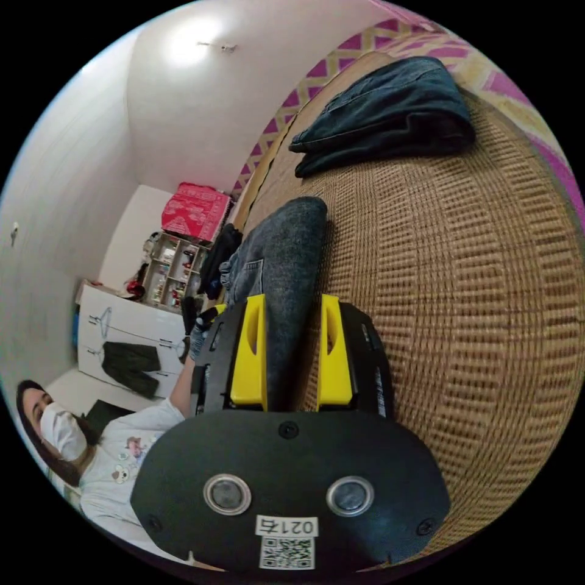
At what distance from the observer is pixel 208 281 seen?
1000 millimetres

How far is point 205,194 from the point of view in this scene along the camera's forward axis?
8.797ft

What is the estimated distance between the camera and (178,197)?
100.22 inches

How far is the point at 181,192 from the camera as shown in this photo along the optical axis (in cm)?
256.1

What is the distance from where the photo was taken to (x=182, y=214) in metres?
2.607

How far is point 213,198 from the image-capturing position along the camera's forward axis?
2727mm

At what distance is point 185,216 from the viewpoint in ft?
8.629

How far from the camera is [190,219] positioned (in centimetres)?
266.1

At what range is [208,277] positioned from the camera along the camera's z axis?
100.0 cm
